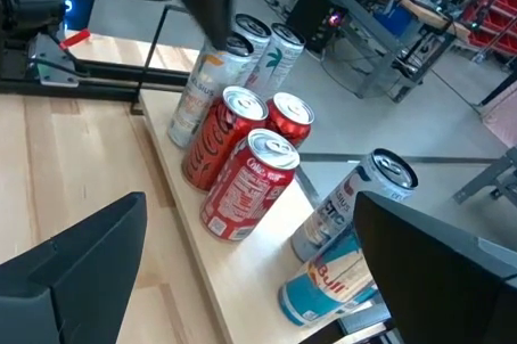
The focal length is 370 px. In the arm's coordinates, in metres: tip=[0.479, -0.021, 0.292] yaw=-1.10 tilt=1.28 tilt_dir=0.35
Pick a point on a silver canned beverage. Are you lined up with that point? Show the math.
Silver canned beverage: at (220, 70)
Spot straight below the gripper: below the image
Offset right in the image ≈ 0.027 m
Offset up in the image ≈ 0.311 m
Image right, in the arm's axes = (cos(yaw), sin(yaw)) = (cos(-1.10), sin(-1.10)) = (0.454, -0.891)
Image up, in the arm's axes = (-sin(yaw), cos(yaw)) = (0.891, 0.454)
Move = offset right × image right + offset up × image up = 0.027 × (0.454, -0.891) + 0.311 × (0.891, 0.454) = (0.289, 0.117) m
Goal = tip + move = (0.479, -0.021) + (0.289, 0.117) = (0.768, 0.096) m
Distance to move = √(0.289² + 0.117²) = 0.312 m
Lined up (within 0.02 m)? 0.312 ≥ 0.02, so no
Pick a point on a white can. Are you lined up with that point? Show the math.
White can: at (251, 26)
Spot straight below the gripper: below the image
Offset right in the image ≈ 0.056 m
Offset up in the image ≈ 0.396 m
Image right, in the arm's axes = (cos(yaw), sin(yaw)) = (cos(-1.10), sin(-1.10)) = (0.454, -0.891)
Image up, in the arm's axes = (-sin(yaw), cos(yaw)) = (0.891, 0.454)
Move = offset right × image right + offset up × image up = 0.056 × (0.454, -0.891) + 0.396 × (0.891, 0.454) = (0.378, 0.130) m
Goal = tip + move = (0.479, -0.021) + (0.378, 0.130) = (0.857, 0.109) m
Distance to move = √(0.378² + 0.130²) = 0.400 m
Lined up (within 0.02 m)? 0.400 ≥ 0.02, so no
